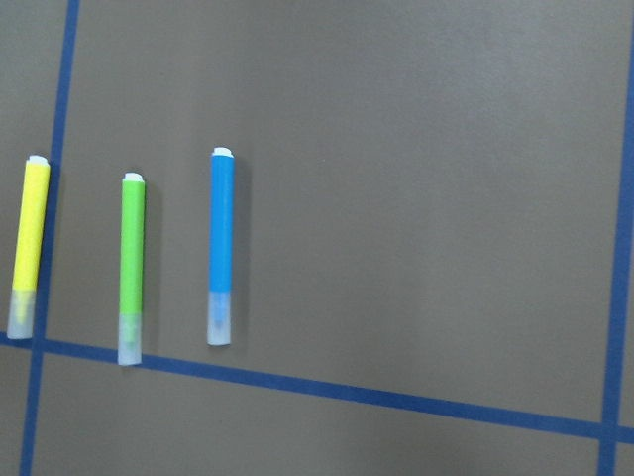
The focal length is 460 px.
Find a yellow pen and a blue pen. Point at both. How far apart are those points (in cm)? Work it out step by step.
Yellow pen: at (38, 169), depth ≈ 33.8 cm
Blue pen: at (219, 319), depth ≈ 31.3 cm
Offset in the image plane ≈ 17.6 cm
Depth offset = 33.8 − 31.3 = 2.5 cm
Total distance = √(offset in the image plane² + depth offset²) = √(17.6² + 2.5²) = 17.8 cm
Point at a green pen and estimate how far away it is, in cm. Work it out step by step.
Pixel: (133, 185)
Edge pixels: (129, 364), (133, 173)
Size in the image = √((133 − 129)² + (364 − 173)²) = 191 px
True size ≈ 13.5 cm
Depth = focal length × true size ÷ size in the image = 460 × 13.5 ÷ 191 = 32.5 cm
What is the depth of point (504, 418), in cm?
29.1
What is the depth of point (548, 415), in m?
0.29
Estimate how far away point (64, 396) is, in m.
0.34
